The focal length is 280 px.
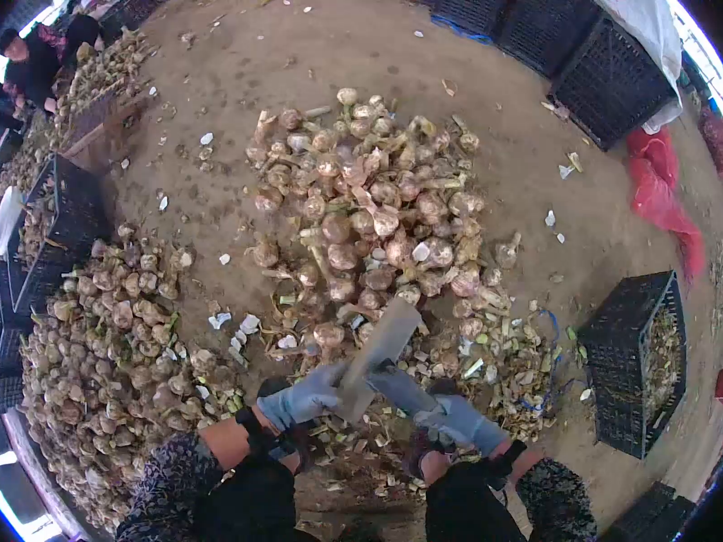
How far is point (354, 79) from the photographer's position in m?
0.65

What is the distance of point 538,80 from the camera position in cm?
67.8

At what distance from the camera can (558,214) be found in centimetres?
62.0

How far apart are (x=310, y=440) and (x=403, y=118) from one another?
0.79 m

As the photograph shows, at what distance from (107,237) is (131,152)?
0.29 meters

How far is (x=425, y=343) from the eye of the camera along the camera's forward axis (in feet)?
1.86

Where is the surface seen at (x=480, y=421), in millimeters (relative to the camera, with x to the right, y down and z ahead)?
(184, 231, 354)

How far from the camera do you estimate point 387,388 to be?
38.2cm

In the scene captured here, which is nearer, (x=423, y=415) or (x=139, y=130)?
(x=423, y=415)

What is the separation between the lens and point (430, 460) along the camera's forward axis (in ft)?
1.43

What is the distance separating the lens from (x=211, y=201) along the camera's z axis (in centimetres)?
57.8

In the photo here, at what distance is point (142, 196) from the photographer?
598 mm

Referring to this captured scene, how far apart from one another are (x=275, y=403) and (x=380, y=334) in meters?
0.17

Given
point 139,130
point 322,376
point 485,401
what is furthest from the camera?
point 139,130

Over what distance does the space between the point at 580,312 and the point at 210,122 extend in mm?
1151

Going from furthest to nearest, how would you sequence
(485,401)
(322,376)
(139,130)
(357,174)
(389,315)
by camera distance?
(139,130), (485,401), (357,174), (389,315), (322,376)

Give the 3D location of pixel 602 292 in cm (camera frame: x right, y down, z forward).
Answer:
(70.7, 6.7, 58.5)

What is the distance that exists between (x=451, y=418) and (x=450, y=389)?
167 millimetres

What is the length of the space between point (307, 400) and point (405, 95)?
2.423ft

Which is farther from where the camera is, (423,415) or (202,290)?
(202,290)

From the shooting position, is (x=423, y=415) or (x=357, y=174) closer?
(x=423, y=415)

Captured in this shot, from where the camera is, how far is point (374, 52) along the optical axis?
2.130ft

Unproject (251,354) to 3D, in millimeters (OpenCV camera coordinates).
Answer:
(-239, 184, 558)
